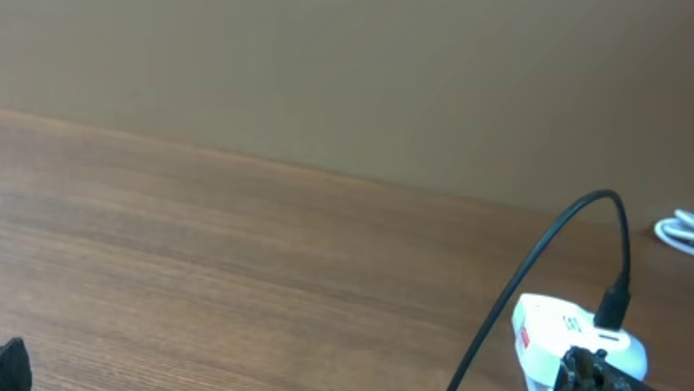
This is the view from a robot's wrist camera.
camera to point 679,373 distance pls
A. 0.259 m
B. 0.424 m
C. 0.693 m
B.
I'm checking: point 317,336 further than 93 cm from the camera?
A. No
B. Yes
A.
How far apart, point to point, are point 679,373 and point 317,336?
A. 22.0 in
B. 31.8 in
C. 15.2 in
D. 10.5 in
D.
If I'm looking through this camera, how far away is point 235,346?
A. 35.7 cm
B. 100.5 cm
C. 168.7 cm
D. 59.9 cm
A.
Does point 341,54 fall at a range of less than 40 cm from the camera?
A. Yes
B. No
B.
